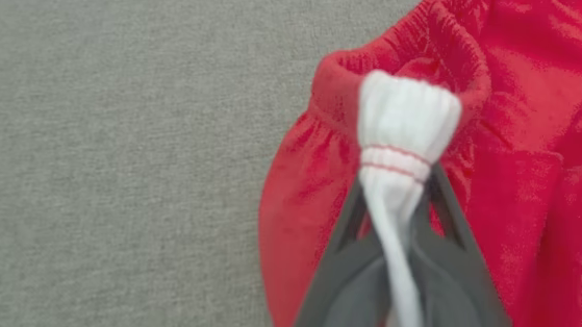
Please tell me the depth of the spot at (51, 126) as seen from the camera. The spot at (51, 126) sits about 22.3 cm away.
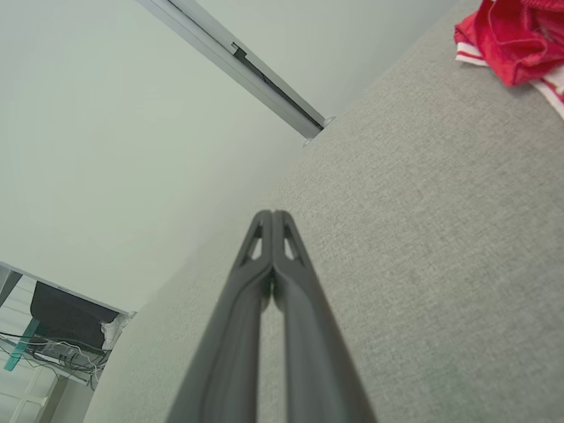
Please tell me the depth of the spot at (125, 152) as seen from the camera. The spot at (125, 152) sits about 74.0 cm away.
